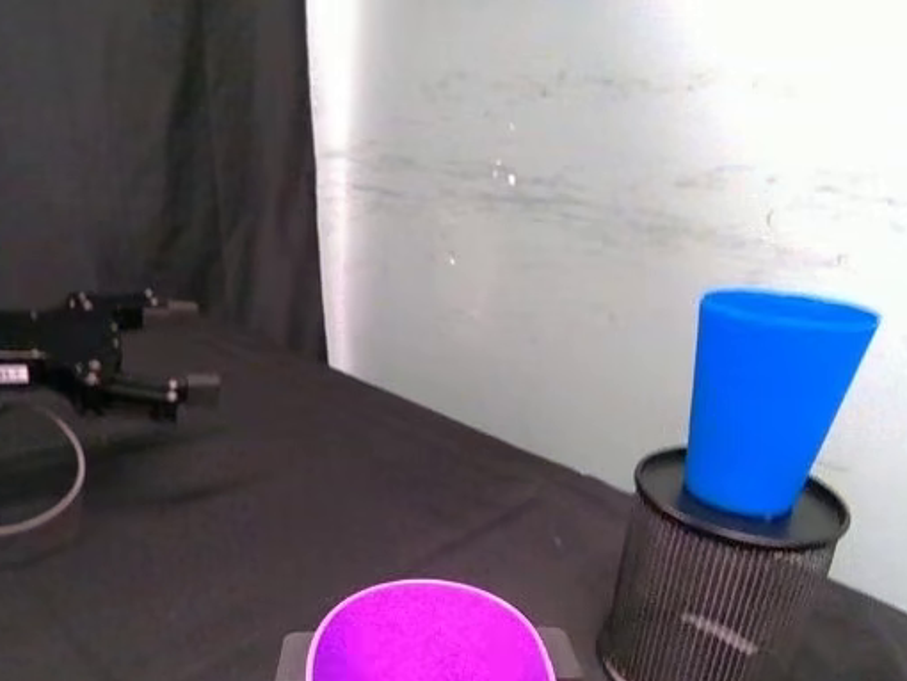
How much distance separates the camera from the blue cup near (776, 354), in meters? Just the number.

0.25

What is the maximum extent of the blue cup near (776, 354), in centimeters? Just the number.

9

